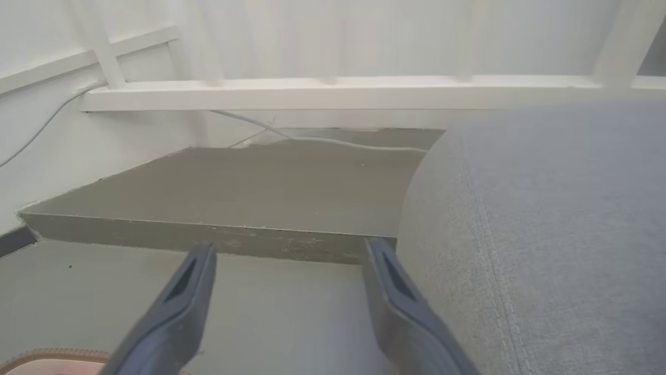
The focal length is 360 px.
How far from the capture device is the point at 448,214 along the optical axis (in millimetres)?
310

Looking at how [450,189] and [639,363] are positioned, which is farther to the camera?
[450,189]

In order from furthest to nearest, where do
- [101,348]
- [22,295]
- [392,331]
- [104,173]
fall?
1. [104,173]
2. [22,295]
3. [101,348]
4. [392,331]

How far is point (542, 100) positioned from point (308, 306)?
502mm

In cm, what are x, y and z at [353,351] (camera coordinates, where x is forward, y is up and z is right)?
(54.3, -25.3, 3.2)

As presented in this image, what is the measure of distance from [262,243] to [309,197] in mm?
134

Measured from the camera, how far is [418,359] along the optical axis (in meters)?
0.070

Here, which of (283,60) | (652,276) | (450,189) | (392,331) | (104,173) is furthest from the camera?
(283,60)

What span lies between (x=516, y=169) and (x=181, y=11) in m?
0.731

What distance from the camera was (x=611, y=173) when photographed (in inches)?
10.53

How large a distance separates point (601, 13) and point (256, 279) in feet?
2.804

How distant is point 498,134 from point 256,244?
18.45 inches

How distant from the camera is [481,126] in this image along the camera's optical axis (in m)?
0.366

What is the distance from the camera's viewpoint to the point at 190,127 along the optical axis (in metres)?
0.875

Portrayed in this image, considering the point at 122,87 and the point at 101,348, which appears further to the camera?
the point at 122,87

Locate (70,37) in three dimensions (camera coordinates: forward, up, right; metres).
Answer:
(0.622, 0.284, -0.487)

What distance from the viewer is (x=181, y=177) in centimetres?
78.1

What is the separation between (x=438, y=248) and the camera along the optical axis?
298 mm

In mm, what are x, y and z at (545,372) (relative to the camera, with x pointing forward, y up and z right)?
(180, -91, 104)

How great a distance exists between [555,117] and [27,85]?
0.802 metres

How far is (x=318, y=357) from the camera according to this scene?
0.533m

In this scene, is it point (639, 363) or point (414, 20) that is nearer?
point (639, 363)

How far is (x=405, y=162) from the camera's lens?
0.813 metres
